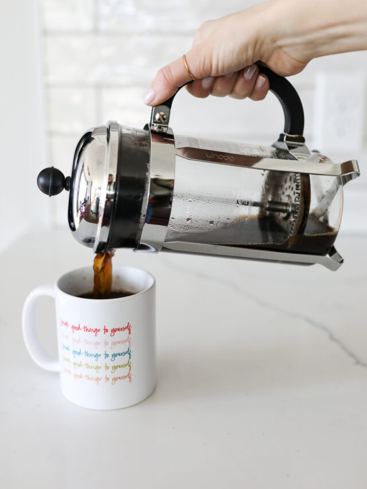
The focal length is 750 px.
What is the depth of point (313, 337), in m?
0.74
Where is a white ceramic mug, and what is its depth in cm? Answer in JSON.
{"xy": [99, 339], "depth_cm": 59.9}
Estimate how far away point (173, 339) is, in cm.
73.3
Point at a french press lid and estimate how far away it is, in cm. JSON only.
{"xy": [105, 186], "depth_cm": 56.0}
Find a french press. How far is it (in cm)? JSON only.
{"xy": [205, 190], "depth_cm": 58.8}
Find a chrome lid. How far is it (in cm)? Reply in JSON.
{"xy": [94, 186], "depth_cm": 56.4}
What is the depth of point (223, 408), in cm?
62.0
